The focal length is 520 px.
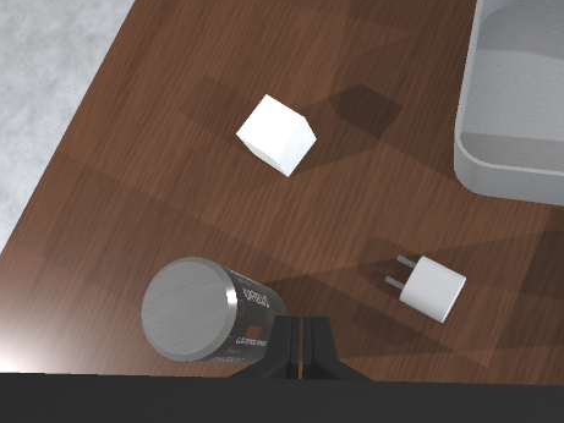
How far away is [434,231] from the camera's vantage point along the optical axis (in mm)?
414

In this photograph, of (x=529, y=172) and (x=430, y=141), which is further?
(x=430, y=141)

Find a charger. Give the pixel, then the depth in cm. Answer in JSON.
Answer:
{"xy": [430, 287], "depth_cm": 37.9}

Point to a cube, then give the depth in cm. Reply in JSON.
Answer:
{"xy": [277, 135], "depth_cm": 43.2}

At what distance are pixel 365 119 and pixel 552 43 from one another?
164 millimetres

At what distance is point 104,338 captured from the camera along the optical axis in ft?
1.55

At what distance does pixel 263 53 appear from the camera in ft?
1.68

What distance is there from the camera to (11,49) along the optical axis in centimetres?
158.4

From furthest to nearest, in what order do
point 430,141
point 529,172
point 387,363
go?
point 430,141 > point 387,363 > point 529,172

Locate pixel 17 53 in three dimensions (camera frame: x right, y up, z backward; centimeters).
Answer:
(-77.4, 46.4, -157.2)

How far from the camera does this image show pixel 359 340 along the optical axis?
406 mm

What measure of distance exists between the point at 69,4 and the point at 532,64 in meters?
1.49

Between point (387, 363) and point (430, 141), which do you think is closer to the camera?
point (387, 363)

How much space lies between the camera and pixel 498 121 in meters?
0.42

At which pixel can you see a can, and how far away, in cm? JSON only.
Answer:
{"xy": [208, 313], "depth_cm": 31.9}

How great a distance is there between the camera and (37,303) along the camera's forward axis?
50.6 centimetres

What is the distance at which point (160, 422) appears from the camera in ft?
0.27

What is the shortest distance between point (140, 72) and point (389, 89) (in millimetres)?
262

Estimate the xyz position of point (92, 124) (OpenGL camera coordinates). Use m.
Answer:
(-0.196, 0.090, -0.550)

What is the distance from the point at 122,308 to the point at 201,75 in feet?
0.79
